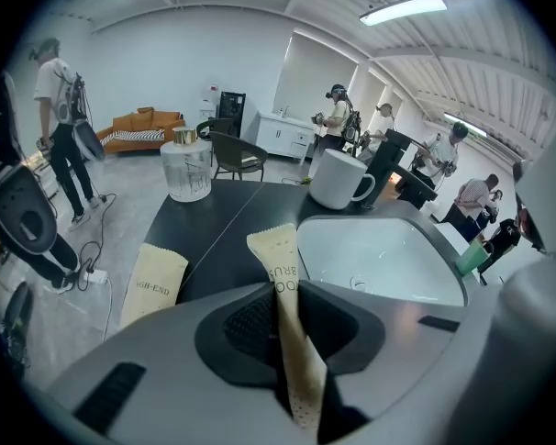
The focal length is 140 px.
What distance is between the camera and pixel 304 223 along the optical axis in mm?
206

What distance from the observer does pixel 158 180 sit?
1.313m

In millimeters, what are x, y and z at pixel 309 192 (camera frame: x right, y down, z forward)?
(62, -60, 263)

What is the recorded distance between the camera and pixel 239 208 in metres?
0.195

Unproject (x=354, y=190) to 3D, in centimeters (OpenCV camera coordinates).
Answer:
(13.7, -5.7, 22.3)

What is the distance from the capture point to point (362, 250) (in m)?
0.194

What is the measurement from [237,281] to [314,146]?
3034 mm

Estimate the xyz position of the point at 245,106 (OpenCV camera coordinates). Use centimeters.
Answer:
(-60.1, -203.1, 196.1)

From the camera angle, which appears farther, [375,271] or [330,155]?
[330,155]

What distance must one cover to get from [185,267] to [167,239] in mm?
49

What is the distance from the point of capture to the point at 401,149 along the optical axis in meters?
0.190

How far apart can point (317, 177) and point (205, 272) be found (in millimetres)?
219

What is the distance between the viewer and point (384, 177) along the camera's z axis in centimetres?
23.6

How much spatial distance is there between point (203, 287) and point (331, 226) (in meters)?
0.195

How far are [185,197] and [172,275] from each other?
114mm

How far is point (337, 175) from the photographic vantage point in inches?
8.00

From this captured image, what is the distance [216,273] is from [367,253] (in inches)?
8.31

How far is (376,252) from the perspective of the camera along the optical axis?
198mm

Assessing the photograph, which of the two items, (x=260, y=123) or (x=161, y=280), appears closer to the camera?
(x=161, y=280)

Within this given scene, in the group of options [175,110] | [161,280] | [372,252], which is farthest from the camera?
[175,110]

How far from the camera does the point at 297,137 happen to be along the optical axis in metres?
2.158

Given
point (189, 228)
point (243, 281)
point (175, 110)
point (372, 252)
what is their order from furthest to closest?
1. point (175, 110)
2. point (372, 252)
3. point (189, 228)
4. point (243, 281)

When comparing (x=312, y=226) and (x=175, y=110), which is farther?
(x=175, y=110)
